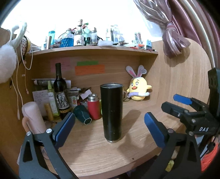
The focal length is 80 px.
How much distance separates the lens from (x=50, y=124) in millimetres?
332

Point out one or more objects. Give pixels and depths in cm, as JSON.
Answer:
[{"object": "wine bottle", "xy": [60, 95], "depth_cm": 34.0}, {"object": "wooden desk", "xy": [89, 150], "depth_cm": 22.6}, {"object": "tall black cylindrical cup", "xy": [111, 112], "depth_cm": 22.0}, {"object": "red flask", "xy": [94, 107], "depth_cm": 38.3}]

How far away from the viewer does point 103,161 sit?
7.25 inches

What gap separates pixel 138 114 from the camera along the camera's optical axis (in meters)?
0.444

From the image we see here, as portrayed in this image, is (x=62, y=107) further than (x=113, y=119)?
Yes

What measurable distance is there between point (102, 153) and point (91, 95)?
0.255 metres

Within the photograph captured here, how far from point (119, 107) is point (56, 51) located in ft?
1.065

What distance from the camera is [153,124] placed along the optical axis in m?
0.080

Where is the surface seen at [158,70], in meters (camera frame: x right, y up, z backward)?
(0.333, 0.130, -0.503)

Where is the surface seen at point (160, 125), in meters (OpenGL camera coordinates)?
(0.054, -0.038, -0.073)

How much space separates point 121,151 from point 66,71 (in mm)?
529

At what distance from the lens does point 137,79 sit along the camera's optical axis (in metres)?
0.599

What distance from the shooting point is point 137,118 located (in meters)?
0.401

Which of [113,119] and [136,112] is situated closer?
[113,119]

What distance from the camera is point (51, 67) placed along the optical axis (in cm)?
44.3

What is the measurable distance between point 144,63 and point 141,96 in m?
0.271

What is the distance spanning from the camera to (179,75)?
1.153 ft

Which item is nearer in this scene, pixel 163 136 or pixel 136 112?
pixel 163 136
